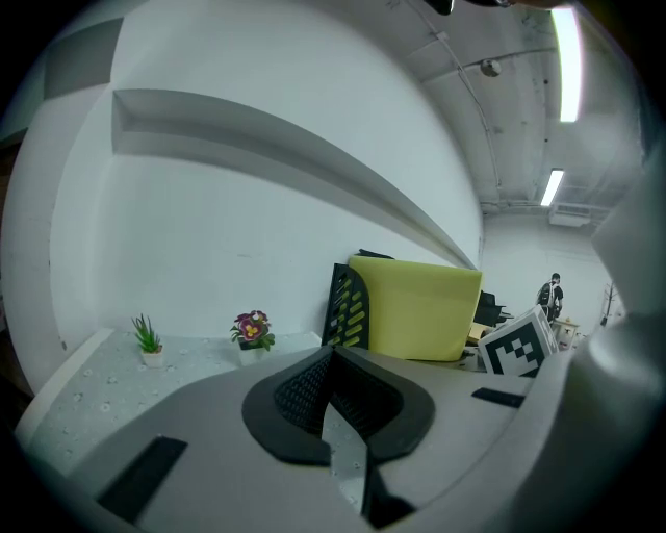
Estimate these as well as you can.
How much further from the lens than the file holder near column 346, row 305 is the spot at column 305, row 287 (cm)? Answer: 36.2 cm
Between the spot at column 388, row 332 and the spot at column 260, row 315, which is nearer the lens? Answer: the spot at column 388, row 332
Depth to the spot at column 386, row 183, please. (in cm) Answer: 68.5 cm
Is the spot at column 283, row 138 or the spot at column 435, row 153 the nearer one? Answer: the spot at column 283, row 138
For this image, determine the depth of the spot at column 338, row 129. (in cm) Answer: 48.1 cm
